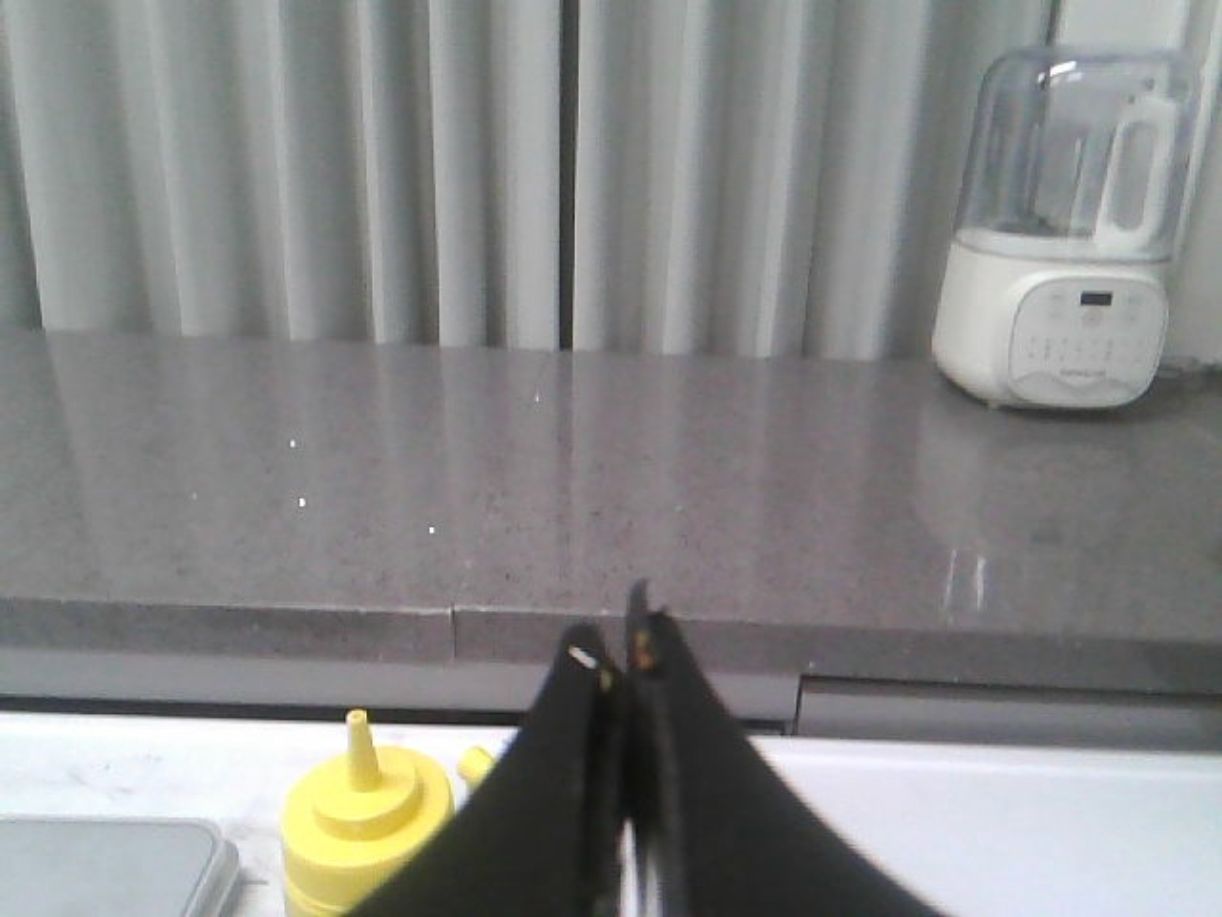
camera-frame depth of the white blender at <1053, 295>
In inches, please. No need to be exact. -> around 36 inches
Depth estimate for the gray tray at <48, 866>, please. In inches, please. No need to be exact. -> around 19 inches
